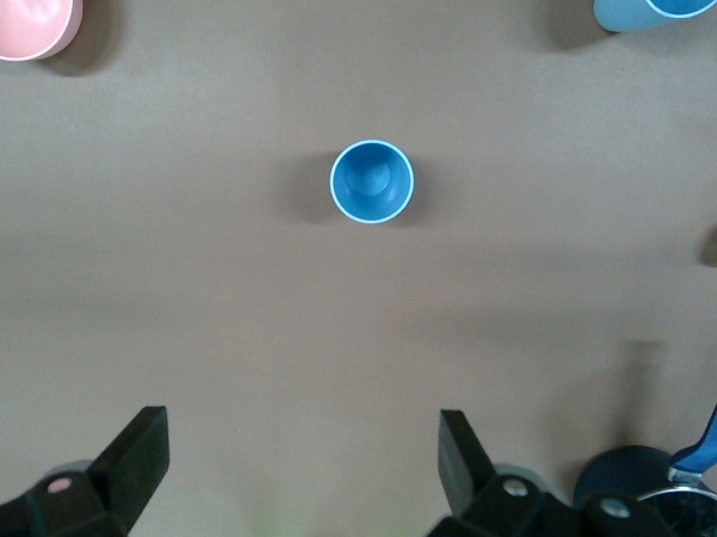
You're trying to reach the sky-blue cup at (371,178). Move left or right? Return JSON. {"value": "right"}
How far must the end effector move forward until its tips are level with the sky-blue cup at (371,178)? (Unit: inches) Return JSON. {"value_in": 15.2}
